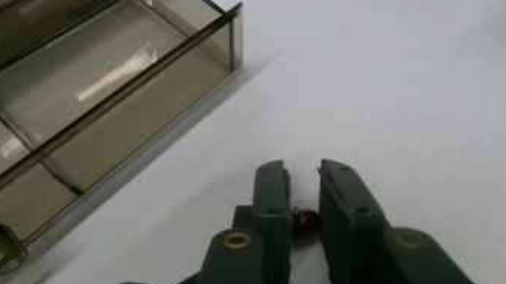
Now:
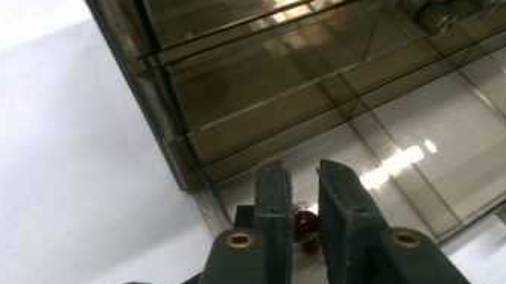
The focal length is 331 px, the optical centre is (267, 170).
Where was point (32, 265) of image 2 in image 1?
out of view
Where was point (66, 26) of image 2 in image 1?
out of view
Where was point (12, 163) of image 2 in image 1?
out of view
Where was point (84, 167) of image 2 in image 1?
out of view
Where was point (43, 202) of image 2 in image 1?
out of view
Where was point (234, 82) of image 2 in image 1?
out of view
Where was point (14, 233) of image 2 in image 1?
out of view
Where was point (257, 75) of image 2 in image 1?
out of view
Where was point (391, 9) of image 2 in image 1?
out of view
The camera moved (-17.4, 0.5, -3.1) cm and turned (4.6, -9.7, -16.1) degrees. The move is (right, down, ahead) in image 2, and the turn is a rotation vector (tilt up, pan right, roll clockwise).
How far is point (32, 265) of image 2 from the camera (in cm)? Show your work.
In image 1: out of view, so can't triangulate
Depth by eye ≈ 12.6 cm
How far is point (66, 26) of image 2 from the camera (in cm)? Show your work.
In image 1: out of view, so can't triangulate
Depth by eye ≈ 18.7 cm
